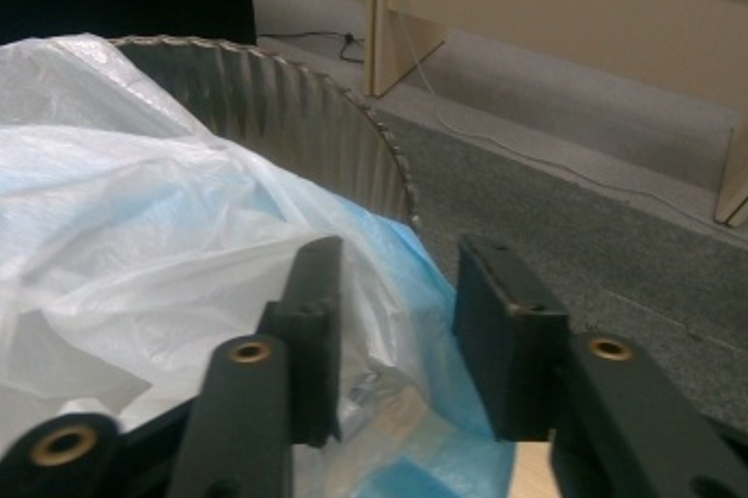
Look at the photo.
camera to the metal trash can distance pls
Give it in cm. Judging by eye, the metal trash can is 19.9 centimetres from the camera.
